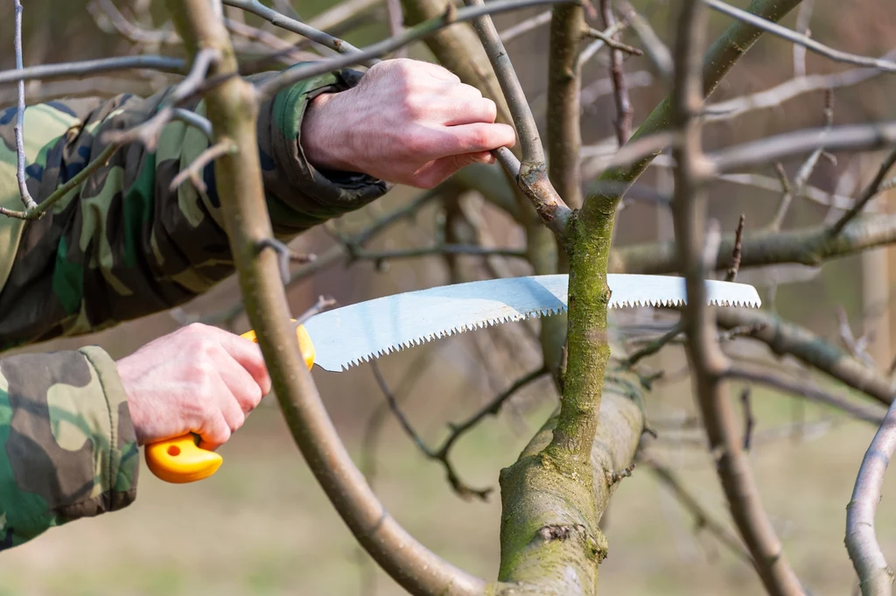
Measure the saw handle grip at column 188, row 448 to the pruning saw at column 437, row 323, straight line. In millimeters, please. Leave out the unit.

216

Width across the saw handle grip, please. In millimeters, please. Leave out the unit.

28

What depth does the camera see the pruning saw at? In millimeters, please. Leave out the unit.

1029

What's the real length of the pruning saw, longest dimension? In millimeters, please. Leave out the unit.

491

